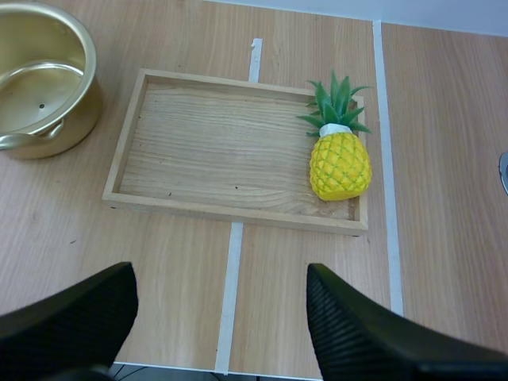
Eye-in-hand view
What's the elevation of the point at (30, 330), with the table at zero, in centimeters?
23.9 centimetres
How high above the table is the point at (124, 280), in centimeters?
19.9 centimetres
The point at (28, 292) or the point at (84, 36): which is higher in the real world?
The point at (84, 36)
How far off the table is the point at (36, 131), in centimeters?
7.1 centimetres
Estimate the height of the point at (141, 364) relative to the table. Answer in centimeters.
0.0 centimetres
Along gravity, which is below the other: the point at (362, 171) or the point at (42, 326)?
The point at (362, 171)
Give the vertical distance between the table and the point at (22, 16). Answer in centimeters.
6.4 centimetres
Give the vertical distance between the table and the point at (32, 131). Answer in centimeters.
7.2 centimetres
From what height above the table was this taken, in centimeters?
31.3 centimetres
